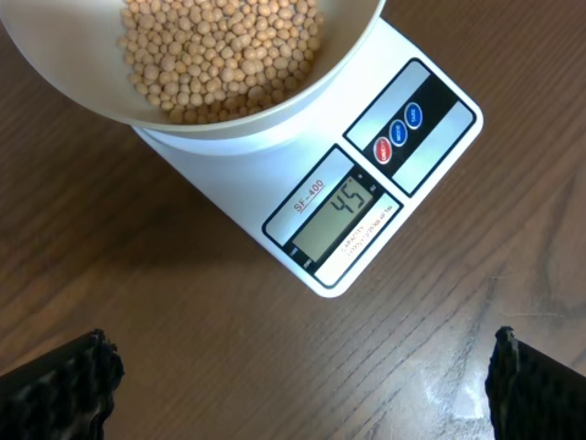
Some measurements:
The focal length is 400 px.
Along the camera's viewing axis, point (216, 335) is 25 centimetres out.
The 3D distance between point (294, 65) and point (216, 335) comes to 17 centimetres.
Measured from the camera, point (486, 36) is 26 centimetres away.
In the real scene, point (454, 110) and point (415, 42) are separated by 6 centimetres, point to point.
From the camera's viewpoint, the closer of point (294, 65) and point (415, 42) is point (294, 65).
